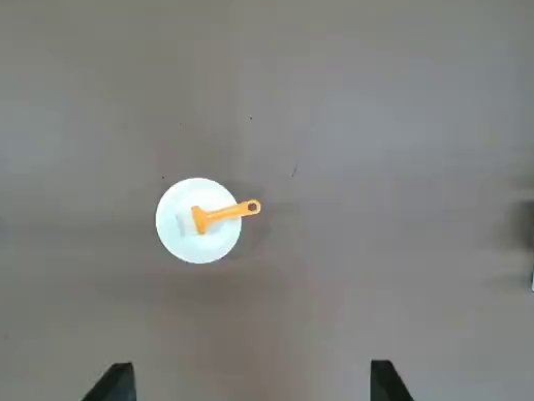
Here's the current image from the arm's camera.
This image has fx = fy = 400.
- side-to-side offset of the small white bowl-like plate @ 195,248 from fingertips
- It's 11.3cm left.
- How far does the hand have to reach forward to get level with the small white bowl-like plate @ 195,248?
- The small white bowl-like plate @ 195,248: 42.5cm.
